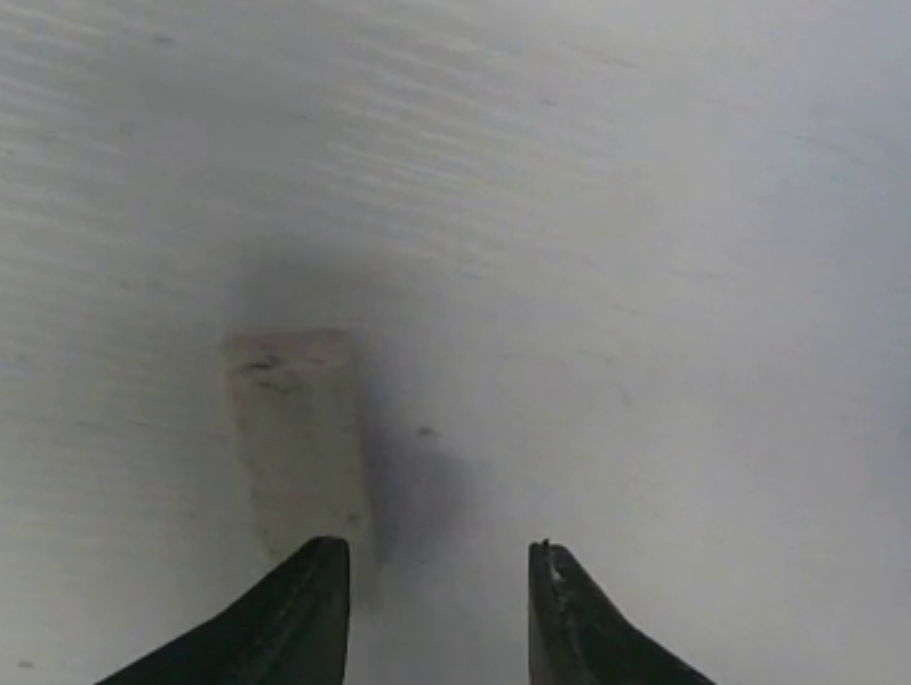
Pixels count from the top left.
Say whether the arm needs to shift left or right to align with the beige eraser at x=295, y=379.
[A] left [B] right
A
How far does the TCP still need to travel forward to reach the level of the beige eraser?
2.4 centimetres
